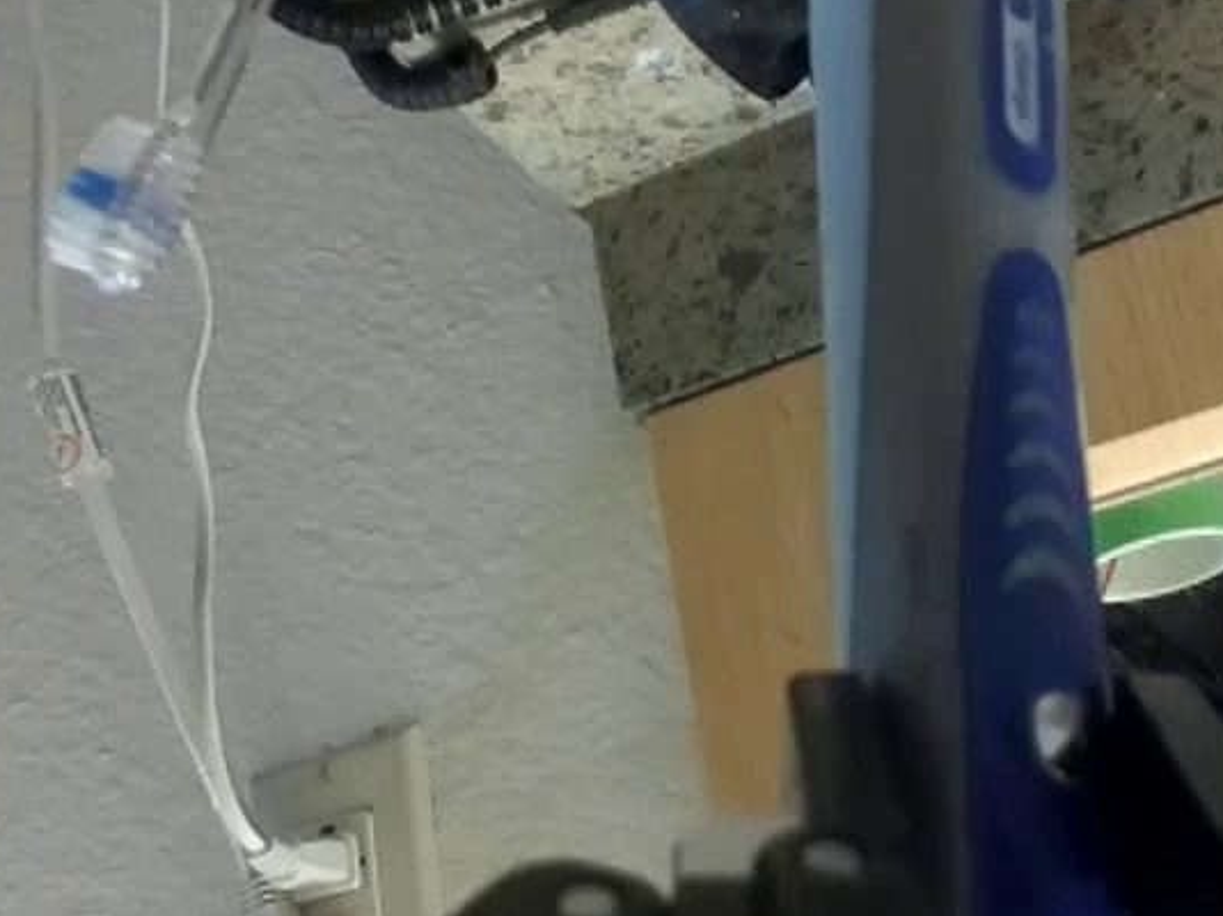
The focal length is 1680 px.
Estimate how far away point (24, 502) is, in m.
0.65
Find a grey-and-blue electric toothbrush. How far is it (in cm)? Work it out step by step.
Location: (928, 275)
Opposite edges: (831, 437), (1080, 421)
Span in pixels = sqrt((1080 - 831)^2 + (437 - 421)^2) = 250 px
Actual span: about 2.4 cm
Depth = focal length * actual span / span in pixels = 1680 * 2.4 / 250 = 16.1 cm
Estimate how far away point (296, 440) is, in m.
0.60
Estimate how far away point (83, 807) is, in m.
0.60
